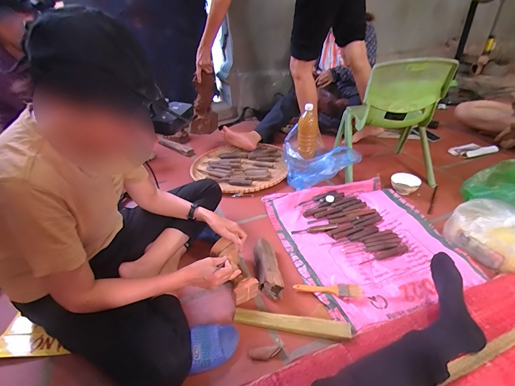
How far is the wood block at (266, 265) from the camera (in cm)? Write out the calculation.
Edges: (258, 238), (276, 300)
Real span across the line of sight ≈ 18.6 cm
Apparent span = √((276 - 258)² + (300 - 238)²) = 65 px
Focal length ≈ 280 px
Depth = focal length · real span / apparent span = 280 · 18.6 / 65 = 80.1 cm
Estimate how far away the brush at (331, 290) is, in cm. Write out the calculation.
Edges: (292, 287), (362, 291)
Real span across the line of sight ≈ 19.0 cm
Apparent span = √((362 - 292)² + (291 - 287)²) = 70 px
Depth = focal length · real span / apparent span = 280 · 19.0 / 70 = 76.0 cm
